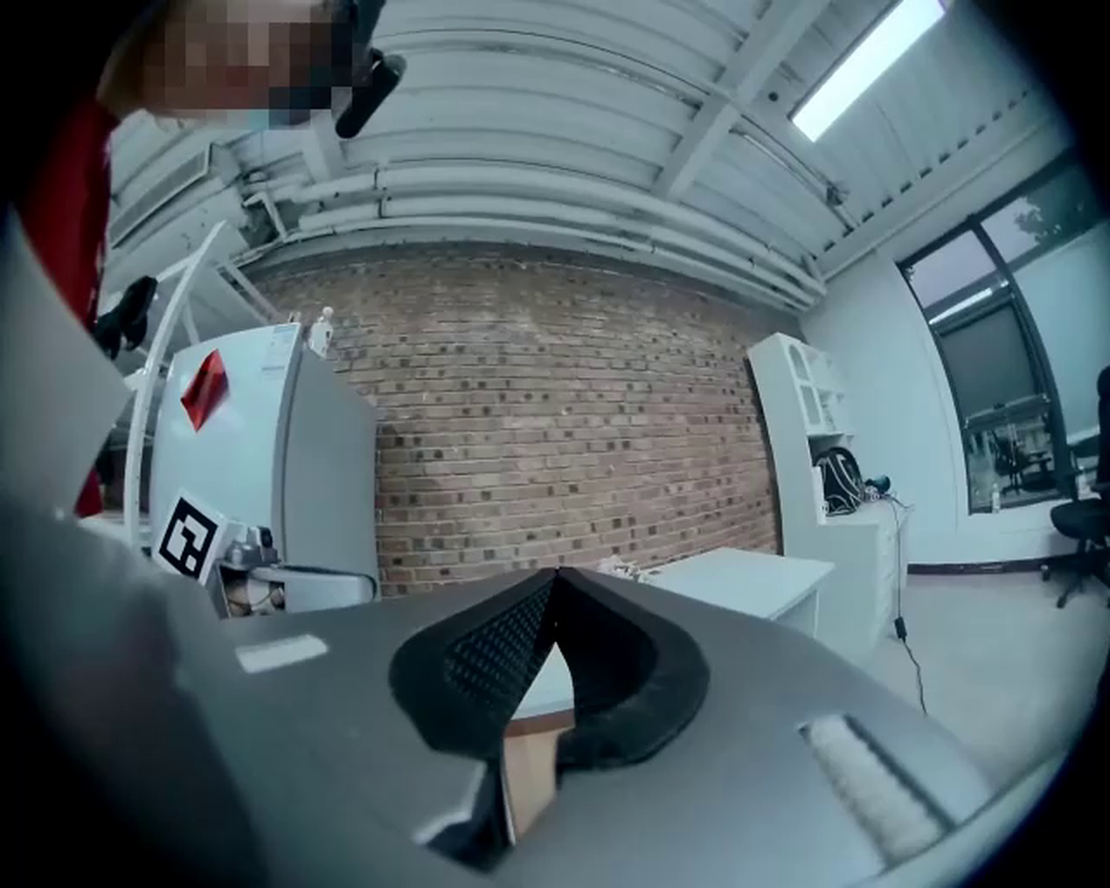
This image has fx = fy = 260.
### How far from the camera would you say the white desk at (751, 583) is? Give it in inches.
27.6 inches

